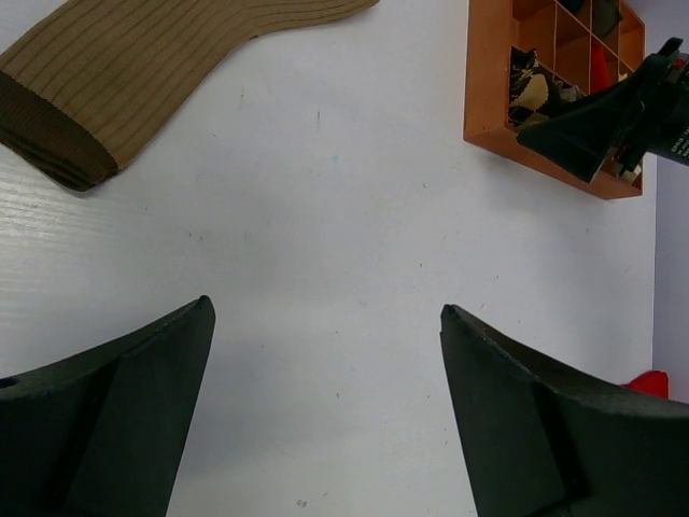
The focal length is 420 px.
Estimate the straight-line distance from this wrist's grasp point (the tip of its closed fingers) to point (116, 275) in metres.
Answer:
0.16

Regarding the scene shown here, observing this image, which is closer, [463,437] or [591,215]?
[463,437]

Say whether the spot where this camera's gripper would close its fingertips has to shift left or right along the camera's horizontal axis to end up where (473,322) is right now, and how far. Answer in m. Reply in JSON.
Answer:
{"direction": "right", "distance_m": 0.043}

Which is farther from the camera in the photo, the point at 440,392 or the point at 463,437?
the point at 440,392

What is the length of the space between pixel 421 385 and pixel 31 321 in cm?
31.0

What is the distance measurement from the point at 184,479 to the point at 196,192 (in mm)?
187

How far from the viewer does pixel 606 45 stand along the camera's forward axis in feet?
1.76

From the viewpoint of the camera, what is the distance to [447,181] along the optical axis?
0.42 metres

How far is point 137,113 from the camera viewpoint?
248 millimetres

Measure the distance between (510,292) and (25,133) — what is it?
0.46 meters

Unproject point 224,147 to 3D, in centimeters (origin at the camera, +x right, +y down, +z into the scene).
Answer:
(-8.2, -7.9, 28.9)

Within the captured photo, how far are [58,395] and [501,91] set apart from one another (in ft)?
1.42

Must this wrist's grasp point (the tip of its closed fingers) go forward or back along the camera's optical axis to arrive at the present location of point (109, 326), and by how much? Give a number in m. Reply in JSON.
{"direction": "forward", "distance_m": 0.097}

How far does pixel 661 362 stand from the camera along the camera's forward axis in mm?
755

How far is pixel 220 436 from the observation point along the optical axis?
28.4 centimetres

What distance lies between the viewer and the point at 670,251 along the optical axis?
2.504 feet

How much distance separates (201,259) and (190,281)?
0.02 m

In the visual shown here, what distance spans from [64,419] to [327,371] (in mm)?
274

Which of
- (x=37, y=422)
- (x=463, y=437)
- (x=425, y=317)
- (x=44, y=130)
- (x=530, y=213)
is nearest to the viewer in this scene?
(x=37, y=422)

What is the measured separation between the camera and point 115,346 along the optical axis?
9.9 centimetres

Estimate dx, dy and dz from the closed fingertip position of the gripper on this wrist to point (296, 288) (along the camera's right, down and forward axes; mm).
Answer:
(-29, 3, 172)

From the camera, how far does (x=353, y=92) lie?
35.6 centimetres

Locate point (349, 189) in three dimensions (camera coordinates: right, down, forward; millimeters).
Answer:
(5, -60, 352)

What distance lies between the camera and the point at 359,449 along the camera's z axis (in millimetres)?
354

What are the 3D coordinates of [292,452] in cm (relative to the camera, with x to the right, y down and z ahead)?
(-3.8, 14.5, 31.7)

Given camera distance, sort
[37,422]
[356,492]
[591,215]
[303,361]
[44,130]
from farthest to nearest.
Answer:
[591,215], [356,492], [303,361], [44,130], [37,422]

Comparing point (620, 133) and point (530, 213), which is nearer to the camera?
point (620, 133)
